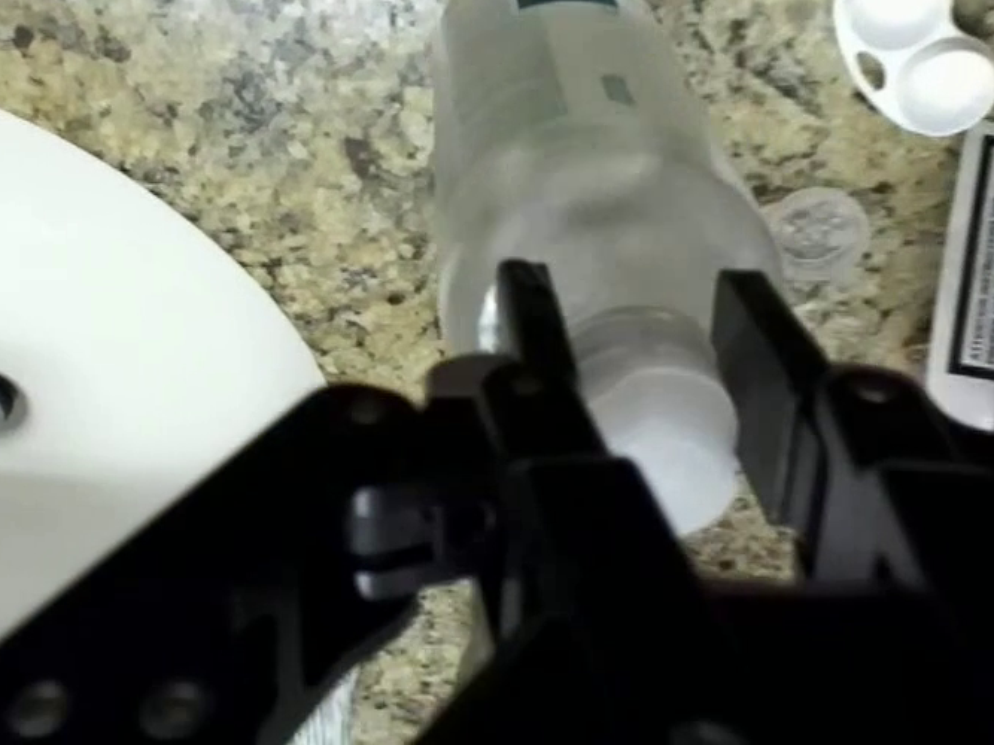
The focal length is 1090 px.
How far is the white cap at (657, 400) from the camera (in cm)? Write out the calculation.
True span ≈ 3.3 cm
Edges: (623, 310), (705, 525)
Span in the image = √((705 − 623)² + (525 − 310)²) = 230 px
Distance = focal length × true span / span in the image = 1090 × 3.3 / 230 = 15.6 cm
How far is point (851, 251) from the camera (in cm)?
35.8
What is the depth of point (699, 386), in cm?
15.8
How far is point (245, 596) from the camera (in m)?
0.093
